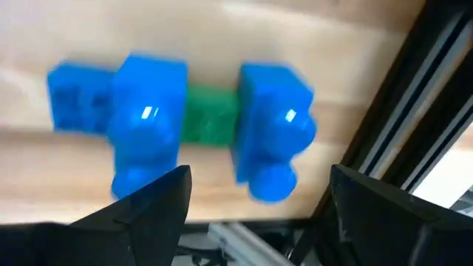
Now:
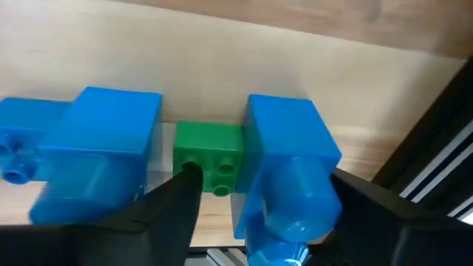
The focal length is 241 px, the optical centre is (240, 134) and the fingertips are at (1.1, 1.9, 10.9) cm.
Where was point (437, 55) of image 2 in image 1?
[385, 32]
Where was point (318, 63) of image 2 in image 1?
[297, 38]
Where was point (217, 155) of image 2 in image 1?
[219, 109]
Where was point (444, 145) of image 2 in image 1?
[399, 100]
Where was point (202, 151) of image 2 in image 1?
[208, 106]
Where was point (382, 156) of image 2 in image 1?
[355, 120]
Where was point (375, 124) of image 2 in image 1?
[346, 93]
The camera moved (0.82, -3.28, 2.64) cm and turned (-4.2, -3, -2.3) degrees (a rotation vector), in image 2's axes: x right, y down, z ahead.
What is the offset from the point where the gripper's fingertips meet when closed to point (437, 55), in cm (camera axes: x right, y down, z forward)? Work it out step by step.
Match in image 1: (385, 32)
Lens distortion: small
Without the rotation = (385, 32) rotated by (4.2, 3, 2.3) degrees = (413, 13)
Parallax in y = 13 - 55 = -42 px
Pixels from centre = 13 - 134 = -121 px
Depth = (focal length * move down - pixels from centre * move ahead) / parallax = (241 * (-3.28) - (-121) * 2.64) / (-42) = (-790.48 - (-319.44)) / (-42) = -471.04 / (-42) = 11.2 cm
Right of the camera = (x - centre x) * depth / focal length = (437 - 240) * 11.2 / 241 = 9.2 cm
Down from the camera = (y - centre y) * depth / focal length = (55 - 134) * 11.2 / 241 = -3.7 cm
Offset = (right, down, depth) - fingertips = (9.2, -3.7, 11.2) - (1.1, 1.9, 10.9) = (8.1, -5.6, 0.3) cm
Between the fingers? no
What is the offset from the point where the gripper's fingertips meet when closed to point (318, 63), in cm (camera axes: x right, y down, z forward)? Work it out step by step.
Match in image 1: (297, 38)
Lens distortion: small
Without the rotation = (297, 38) rotated by (4.2, 3, 2.3) degrees = (317, 18)
Parallax in y = 18 - 63 = -45 px
Pixels from centre = 18 - 134 = -116 px
Depth = (focal length * move down - pixels from centre * move ahead) / parallax = (241 * (-3.28) - (-116) * 2.64) / (-45) = (-790.48 - (-306.24)) / (-45) = -484.24 / (-45) = 10.8 cm
Right of the camera = (x - centre x) * depth / focal length = (318 - 240) * 10.8 / 241 = 3.5 cm
Down from the camera = (y - centre y) * depth / focal length = (63 - 134) * 10.8 / 241 = -3.2 cm
Offset = (right, down, depth) - fingertips = (3.5, -3.2, 10.8) - (1.1, 1.9, 10.9) = (2.4, -5.1, -0.1) cm
Between the fingers? no
